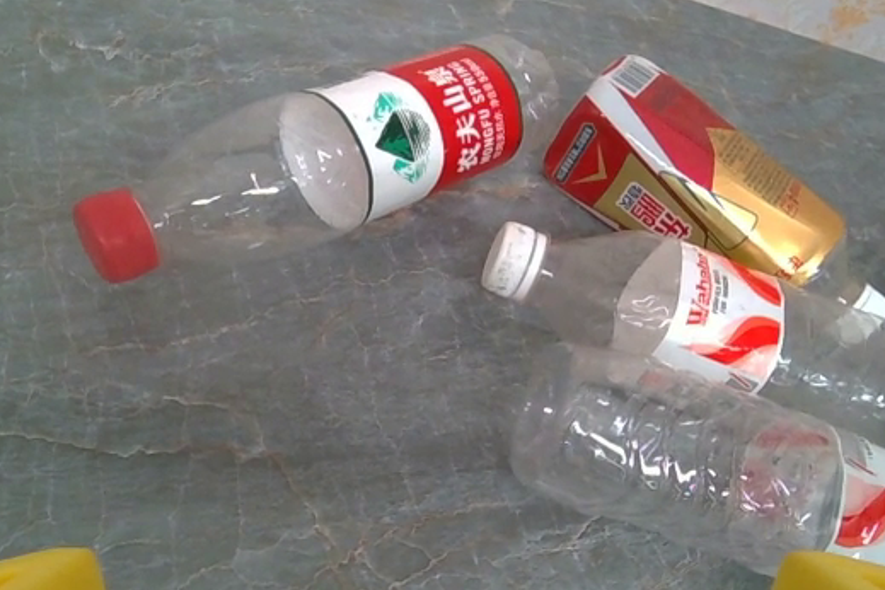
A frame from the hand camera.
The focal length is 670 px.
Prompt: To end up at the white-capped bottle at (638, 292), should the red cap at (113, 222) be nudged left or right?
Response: right

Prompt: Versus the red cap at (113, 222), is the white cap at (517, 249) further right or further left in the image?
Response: right

